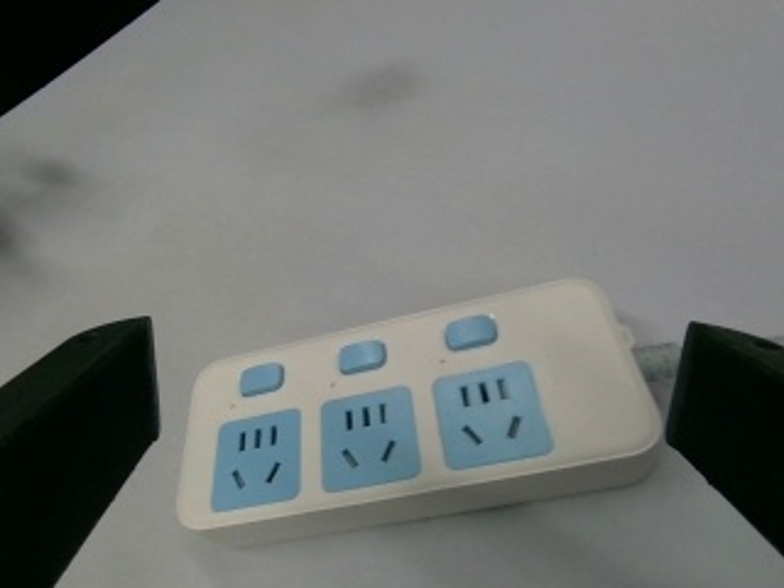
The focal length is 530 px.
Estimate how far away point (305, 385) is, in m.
0.204
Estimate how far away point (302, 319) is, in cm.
26.4
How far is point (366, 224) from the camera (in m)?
0.291
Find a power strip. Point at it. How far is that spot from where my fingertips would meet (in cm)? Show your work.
Where the fingertips would meet: pixel (399, 324), depth: about 11.2 cm
Power strip: pixel (464, 407), depth: about 17.8 cm
Ahead = object depth - fingertip depth = 17.8 - 11.2 = 6.6 cm
Right of the fingertips: about 2.7 cm
Down from the fingertips: about 3.2 cm
Distance = sqrt(ahead^2 + right^2 + down^2) = sqrt(6.6^2 + 2.7^2 + 3.2^2) = 7.8 cm
